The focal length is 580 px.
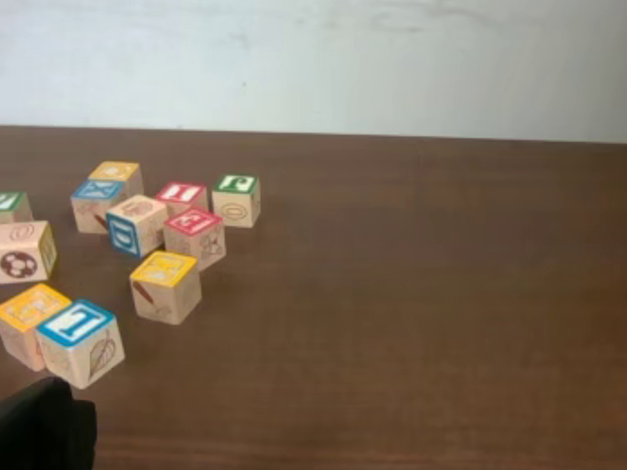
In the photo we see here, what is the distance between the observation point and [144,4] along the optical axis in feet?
1.833

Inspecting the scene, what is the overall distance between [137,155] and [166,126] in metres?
0.065

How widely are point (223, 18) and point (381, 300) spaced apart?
1.100 ft

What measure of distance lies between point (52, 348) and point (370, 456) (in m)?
0.174

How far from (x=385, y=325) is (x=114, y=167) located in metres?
0.261

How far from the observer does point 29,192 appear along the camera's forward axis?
0.513 meters

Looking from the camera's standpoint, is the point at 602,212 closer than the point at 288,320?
No

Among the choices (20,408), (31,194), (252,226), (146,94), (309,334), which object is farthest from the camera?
(146,94)

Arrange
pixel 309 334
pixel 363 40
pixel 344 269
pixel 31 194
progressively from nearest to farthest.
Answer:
pixel 309 334, pixel 344 269, pixel 31 194, pixel 363 40

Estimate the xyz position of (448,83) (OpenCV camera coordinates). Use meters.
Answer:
(0.140, -0.157, 0.586)

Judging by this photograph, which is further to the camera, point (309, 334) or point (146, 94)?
point (146, 94)

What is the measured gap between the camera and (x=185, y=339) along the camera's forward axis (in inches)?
14.14

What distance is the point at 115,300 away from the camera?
15.40 inches

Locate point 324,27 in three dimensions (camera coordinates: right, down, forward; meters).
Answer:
(0.011, -0.204, 0.562)

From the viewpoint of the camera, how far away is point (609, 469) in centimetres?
27.7

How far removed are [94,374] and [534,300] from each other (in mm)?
275

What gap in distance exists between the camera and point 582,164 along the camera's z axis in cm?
56.5

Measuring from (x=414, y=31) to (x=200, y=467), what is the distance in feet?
1.446

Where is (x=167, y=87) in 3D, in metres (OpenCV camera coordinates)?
(-0.147, -0.152, 0.604)

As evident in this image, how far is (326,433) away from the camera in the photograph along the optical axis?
0.985 feet

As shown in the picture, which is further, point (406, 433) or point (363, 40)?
point (363, 40)

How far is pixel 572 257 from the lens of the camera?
0.430 meters

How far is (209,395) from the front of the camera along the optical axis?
32.3 centimetres
